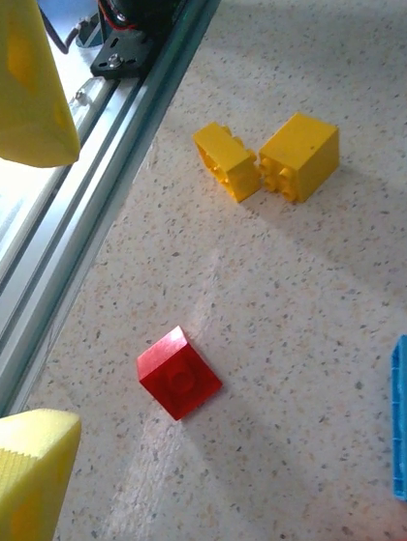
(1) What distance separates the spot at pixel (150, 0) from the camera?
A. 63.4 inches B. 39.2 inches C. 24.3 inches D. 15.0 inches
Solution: D
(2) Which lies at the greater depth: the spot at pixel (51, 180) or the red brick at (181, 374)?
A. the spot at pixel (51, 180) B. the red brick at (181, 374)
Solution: A
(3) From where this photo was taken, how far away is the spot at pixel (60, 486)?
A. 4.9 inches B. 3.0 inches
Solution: B
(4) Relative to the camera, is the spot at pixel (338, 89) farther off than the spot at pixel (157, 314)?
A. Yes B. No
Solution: A
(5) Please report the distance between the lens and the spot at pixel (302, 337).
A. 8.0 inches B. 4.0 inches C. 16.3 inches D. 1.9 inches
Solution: A
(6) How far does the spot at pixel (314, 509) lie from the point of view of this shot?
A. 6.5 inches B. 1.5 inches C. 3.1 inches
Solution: A
